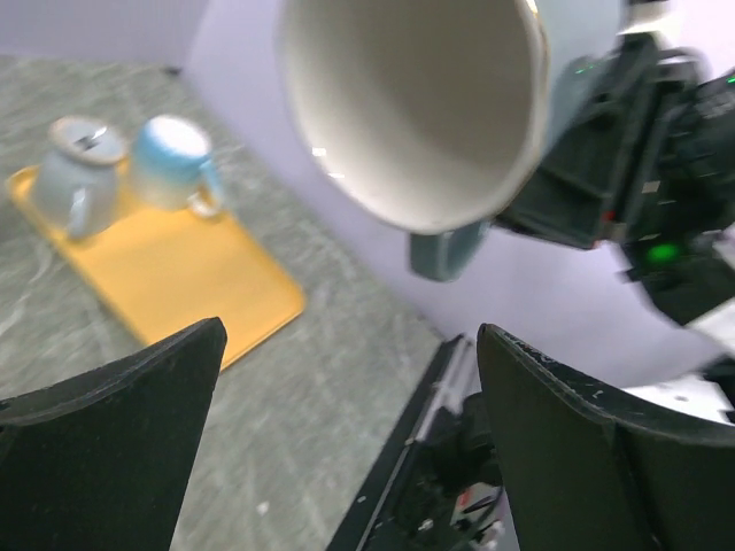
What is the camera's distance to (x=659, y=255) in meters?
0.300

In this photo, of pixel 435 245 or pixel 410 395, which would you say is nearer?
pixel 435 245

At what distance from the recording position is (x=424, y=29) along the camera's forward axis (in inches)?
5.08

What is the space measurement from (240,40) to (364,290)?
18.83 inches

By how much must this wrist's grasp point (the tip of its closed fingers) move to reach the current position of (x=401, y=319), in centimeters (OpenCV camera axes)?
(6.4, 5.0, 59.0)

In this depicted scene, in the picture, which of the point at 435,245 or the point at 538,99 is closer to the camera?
the point at 538,99

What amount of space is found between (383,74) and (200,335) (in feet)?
0.318

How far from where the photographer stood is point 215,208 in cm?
59.7

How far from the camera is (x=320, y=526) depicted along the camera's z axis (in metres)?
0.441

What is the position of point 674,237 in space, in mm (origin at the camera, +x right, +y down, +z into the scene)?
(204, -27, 294)

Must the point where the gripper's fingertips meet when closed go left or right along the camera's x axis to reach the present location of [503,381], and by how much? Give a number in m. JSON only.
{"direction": "right", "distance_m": 0.042}

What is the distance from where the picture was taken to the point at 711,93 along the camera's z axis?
25.1 centimetres

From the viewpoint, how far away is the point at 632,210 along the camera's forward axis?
21.3 cm

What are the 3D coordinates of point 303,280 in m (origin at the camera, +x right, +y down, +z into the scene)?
(-0.091, 0.003, 0.657)

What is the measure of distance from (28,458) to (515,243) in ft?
2.333

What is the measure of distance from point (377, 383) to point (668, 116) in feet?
1.556

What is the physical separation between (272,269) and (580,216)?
1.560 feet

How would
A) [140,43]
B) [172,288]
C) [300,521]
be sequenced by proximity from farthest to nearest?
[140,43], [172,288], [300,521]

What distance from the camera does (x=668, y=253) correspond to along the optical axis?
297 millimetres

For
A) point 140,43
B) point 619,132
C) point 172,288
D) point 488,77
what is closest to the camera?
point 488,77

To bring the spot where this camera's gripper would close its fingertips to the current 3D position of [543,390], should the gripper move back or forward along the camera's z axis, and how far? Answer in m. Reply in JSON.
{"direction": "back", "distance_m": 0.058}

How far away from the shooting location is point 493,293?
0.758 meters

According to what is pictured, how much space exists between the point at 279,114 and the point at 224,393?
51.7 centimetres

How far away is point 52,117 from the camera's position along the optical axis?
1.861ft

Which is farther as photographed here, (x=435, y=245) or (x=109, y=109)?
(x=109, y=109)

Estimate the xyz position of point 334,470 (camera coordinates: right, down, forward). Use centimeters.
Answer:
(-3.4, 20.9, 48.9)

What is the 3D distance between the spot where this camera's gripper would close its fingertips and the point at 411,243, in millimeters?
37
